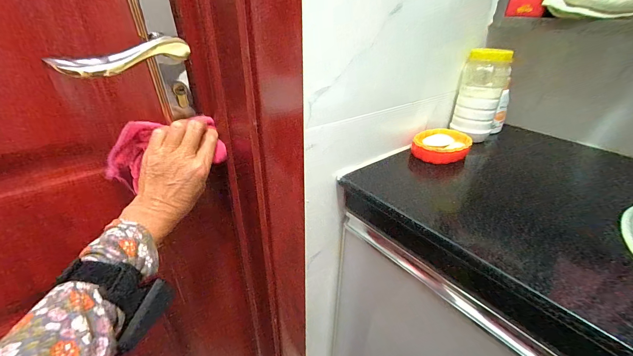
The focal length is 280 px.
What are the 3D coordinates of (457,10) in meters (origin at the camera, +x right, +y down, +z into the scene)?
(0.298, -0.356, 0.602)

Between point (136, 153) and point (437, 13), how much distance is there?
673mm

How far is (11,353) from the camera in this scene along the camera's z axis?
197mm

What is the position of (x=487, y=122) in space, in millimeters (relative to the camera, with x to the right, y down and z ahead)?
(361, -118, 600)

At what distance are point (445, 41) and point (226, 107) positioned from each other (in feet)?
1.70

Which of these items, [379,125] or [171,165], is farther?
[379,125]

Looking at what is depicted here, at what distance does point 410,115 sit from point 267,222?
40.7cm

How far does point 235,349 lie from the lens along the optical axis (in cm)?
91.2

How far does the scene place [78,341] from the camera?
219 millimetres

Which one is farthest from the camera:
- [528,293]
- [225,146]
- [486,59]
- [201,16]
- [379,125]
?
[379,125]

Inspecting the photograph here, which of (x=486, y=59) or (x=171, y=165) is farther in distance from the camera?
(x=486, y=59)

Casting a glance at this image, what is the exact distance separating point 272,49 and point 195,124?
0.13 metres

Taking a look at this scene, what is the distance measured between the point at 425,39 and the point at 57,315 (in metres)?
0.78

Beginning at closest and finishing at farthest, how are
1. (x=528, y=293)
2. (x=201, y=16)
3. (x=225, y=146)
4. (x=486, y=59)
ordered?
(x=528, y=293)
(x=201, y=16)
(x=225, y=146)
(x=486, y=59)

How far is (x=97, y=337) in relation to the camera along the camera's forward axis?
0.763ft

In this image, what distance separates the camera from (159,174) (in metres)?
0.33

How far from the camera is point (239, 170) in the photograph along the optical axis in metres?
0.42

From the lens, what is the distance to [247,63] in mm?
302

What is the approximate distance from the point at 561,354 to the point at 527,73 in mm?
851

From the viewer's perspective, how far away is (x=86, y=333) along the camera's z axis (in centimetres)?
22.4

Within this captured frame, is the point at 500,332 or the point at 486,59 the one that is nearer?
the point at 500,332

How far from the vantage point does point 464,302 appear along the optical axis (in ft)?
1.22

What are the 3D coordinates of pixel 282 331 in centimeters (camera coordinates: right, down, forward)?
(-6.4, 28.9, 53.2)
